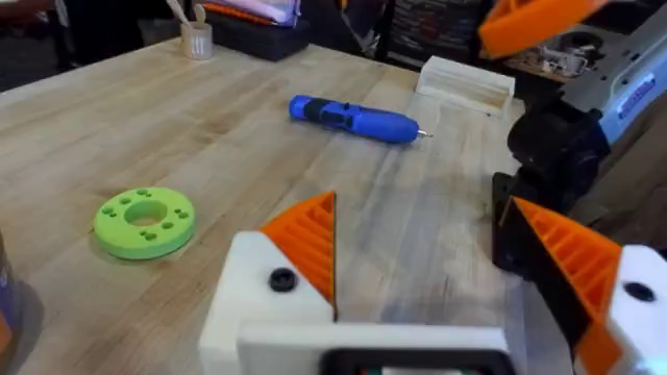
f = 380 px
Q: I'm wondering whether the screwdriver is less wide than 0.08 meters. Return a boolean.
A: true
Q: The screwdriver length (meters)?
A: 0.241 meters end to end.
